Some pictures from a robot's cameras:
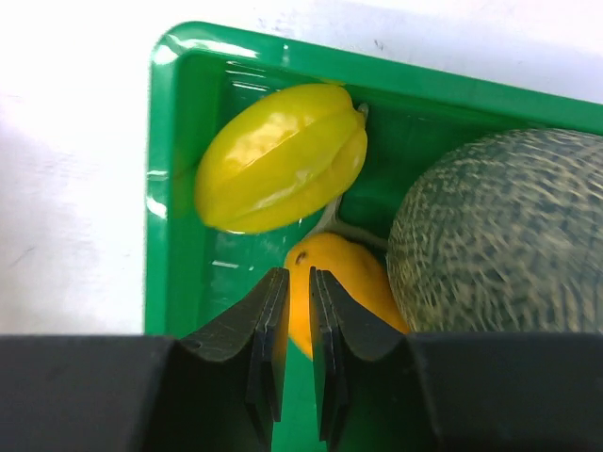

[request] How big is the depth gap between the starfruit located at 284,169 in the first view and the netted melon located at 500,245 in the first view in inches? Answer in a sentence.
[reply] From the viewpoint, the starfruit located at 284,169 in the first view is farther than the netted melon located at 500,245 in the first view by approximately 1.8 inches.
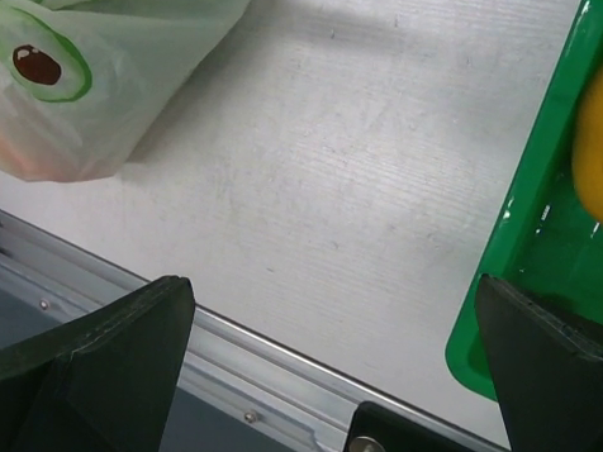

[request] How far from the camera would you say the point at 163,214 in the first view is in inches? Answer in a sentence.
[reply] From the lens, the point at 163,214 in the first view is about 6.7 inches away.
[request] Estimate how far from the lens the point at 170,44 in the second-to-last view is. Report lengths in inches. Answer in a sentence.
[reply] From the lens, the point at 170,44 in the second-to-last view is about 5.7 inches away.
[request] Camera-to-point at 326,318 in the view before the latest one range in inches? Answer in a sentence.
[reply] The depth at the point at 326,318 in the view before the latest one is 3.6 inches.
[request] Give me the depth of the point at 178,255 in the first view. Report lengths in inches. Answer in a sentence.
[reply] The depth at the point at 178,255 in the first view is 7.5 inches.
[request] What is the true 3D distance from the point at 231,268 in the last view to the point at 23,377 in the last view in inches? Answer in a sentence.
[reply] Going straight from the point at 231,268 in the last view to the point at 23,377 in the last view covers 12.0 inches.
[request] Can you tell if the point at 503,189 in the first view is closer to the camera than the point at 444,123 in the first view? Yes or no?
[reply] Yes.
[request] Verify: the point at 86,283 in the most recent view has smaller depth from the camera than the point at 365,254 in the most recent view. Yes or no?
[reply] No.
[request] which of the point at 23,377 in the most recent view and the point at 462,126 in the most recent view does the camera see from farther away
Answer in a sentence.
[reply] For the point at 23,377 in the most recent view versus the point at 462,126 in the most recent view, the deeper object is the point at 462,126 in the most recent view.
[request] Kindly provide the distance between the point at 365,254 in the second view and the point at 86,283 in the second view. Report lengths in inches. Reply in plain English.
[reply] Straight-line distance, the point at 365,254 in the second view to the point at 86,283 in the second view: 11.1 inches.
